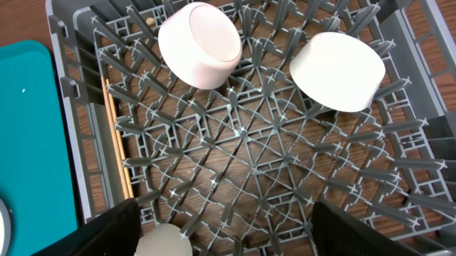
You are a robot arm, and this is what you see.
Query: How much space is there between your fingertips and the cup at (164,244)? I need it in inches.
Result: 9.2 in away.
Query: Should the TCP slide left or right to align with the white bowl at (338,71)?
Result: The answer is right.
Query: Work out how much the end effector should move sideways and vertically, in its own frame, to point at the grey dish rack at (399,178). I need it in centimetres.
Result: Shift 20.0 cm right and 9.4 cm down.
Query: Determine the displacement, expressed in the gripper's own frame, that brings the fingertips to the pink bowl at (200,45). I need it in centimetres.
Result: Shift 3.2 cm left, 4.5 cm up and 22.2 cm forward.
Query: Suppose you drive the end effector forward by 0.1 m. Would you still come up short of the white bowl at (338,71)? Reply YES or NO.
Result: YES.
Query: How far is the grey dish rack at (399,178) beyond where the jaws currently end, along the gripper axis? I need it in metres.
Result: Around 0.146 m forward.
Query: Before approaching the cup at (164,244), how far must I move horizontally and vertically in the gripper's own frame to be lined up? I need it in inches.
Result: The in-plane displacement from the gripper axis to the cup at (164,244) amounts to 3.0 in left and 7.1 in down.
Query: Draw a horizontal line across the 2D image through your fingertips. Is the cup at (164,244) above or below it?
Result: In the 2D image, the cup at (164,244) is below the fingertips.
